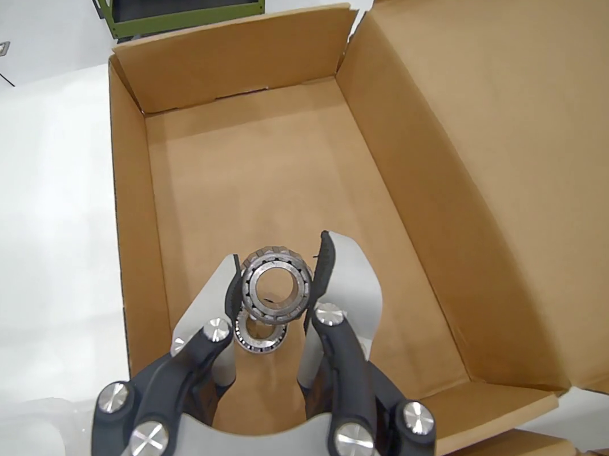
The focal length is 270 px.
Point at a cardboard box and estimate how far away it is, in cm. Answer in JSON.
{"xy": [251, 131], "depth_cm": 25.4}
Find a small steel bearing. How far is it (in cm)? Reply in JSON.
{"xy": [271, 257], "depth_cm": 12.1}
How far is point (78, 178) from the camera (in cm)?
25.1
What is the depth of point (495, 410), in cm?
12.7
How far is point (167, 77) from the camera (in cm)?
23.6
